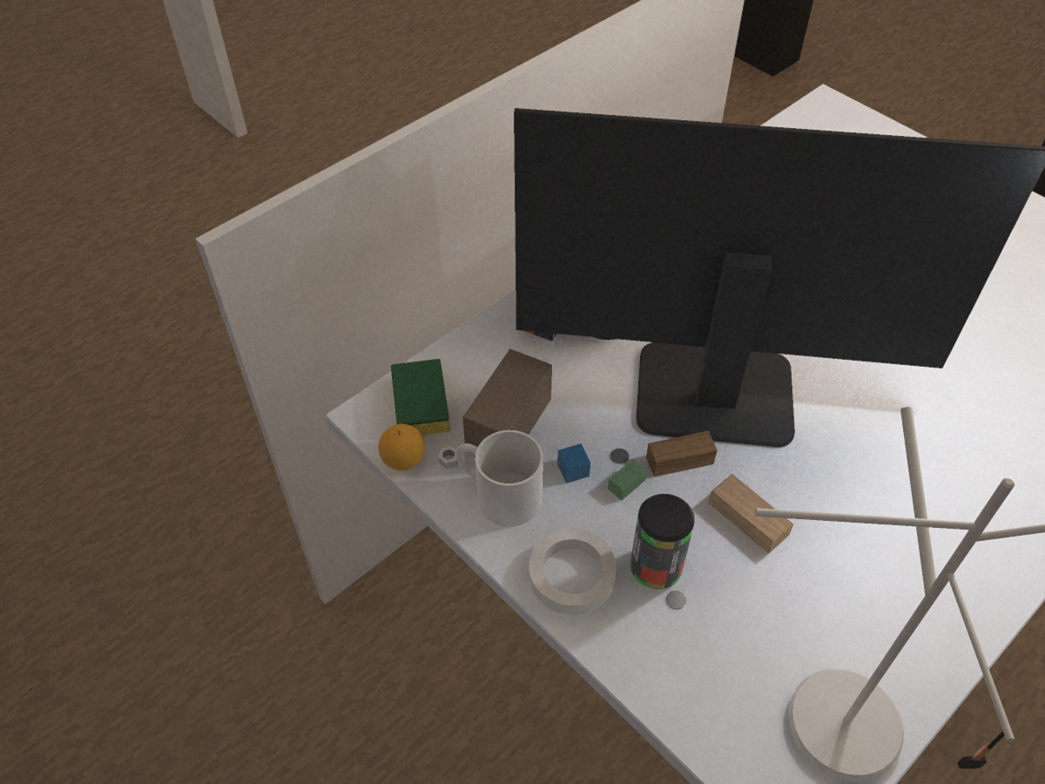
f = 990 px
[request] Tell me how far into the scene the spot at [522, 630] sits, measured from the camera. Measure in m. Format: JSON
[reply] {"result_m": 2.15}
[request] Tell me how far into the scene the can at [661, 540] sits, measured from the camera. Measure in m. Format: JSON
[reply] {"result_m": 1.14}
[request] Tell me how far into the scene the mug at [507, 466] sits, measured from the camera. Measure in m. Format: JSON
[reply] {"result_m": 1.33}
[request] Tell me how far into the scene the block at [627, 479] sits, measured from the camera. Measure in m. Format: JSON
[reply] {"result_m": 1.31}
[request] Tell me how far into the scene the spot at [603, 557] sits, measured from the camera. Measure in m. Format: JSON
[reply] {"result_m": 1.23}
